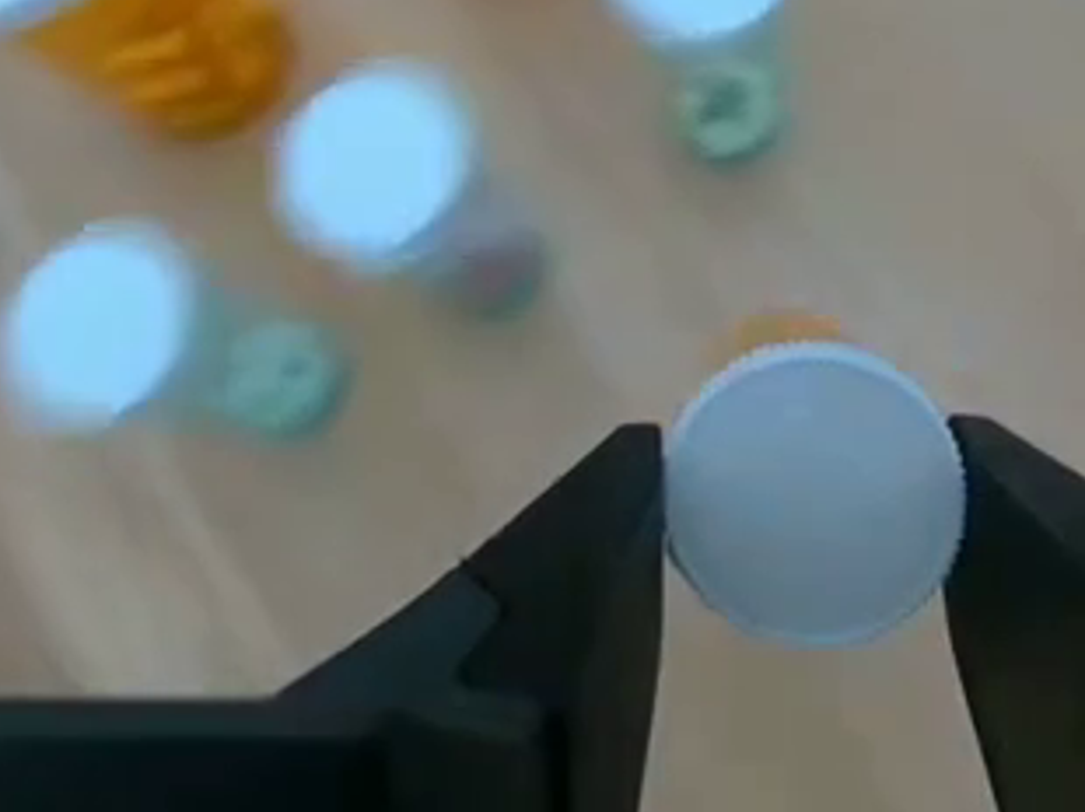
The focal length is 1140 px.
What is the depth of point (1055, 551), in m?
0.08
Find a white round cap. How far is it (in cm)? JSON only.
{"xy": [817, 495], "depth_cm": 9.6}
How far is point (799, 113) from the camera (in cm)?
21.5
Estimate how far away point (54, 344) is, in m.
0.15
